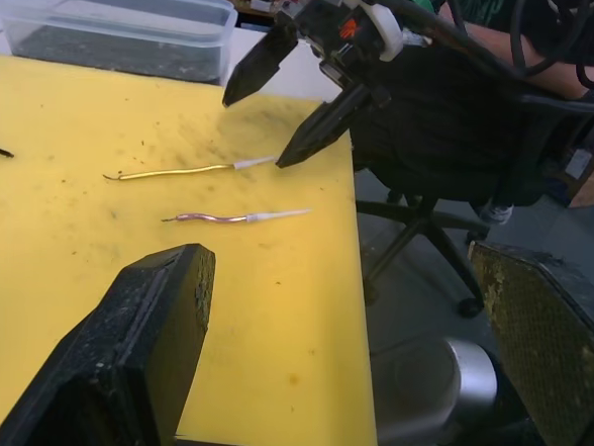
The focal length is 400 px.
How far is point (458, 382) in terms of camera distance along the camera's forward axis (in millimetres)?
331

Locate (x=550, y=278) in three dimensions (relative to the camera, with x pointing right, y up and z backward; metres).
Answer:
(0.046, -0.010, -0.071)

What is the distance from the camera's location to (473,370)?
337 mm

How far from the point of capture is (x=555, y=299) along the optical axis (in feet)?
0.223

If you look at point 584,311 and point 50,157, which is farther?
point 50,157

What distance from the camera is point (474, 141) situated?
2.728 ft

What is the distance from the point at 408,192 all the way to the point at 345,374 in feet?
2.516

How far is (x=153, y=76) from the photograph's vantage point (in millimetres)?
385

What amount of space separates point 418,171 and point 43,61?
698mm

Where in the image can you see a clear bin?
(114, 28)

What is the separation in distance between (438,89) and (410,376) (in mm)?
638

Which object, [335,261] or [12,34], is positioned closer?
[335,261]

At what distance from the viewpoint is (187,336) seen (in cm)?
7.8

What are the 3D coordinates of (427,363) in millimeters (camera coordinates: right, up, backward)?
(120, -129, -362)

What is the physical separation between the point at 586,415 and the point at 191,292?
2.81 inches

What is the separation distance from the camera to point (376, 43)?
263 millimetres

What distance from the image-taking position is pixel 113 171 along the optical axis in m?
0.263

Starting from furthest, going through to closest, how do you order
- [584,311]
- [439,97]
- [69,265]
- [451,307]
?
[451,307] > [439,97] > [69,265] > [584,311]
